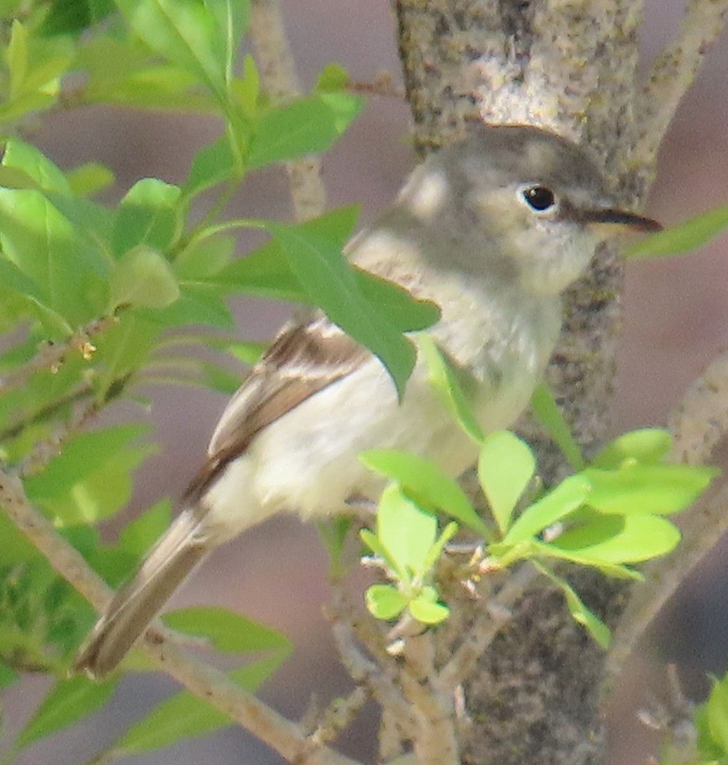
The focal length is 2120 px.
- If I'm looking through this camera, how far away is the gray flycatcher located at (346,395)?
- Somewhere near 374 millimeters.
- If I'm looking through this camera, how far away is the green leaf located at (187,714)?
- Somewhere near 354 millimeters.
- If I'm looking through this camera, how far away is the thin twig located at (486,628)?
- Somewhere near 314 millimeters.
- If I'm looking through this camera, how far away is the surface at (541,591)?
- Somewhere near 367 millimeters.
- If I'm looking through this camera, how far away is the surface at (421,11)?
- Somewhere near 360 millimeters.
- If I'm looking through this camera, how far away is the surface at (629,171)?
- Somewhere near 373 millimeters.
